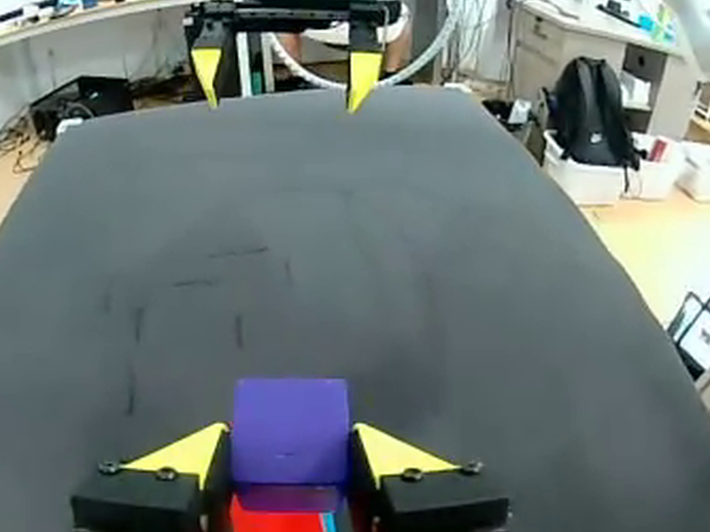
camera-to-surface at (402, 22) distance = 2.04 metres
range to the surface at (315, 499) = 0.10 metres
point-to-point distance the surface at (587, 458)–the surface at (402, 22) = 2.23 metres
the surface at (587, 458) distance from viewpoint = 0.27 metres
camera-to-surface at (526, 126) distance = 1.85 metres
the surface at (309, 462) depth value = 0.10 metres
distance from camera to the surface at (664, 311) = 1.41 metres
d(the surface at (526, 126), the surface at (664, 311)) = 0.99 metres
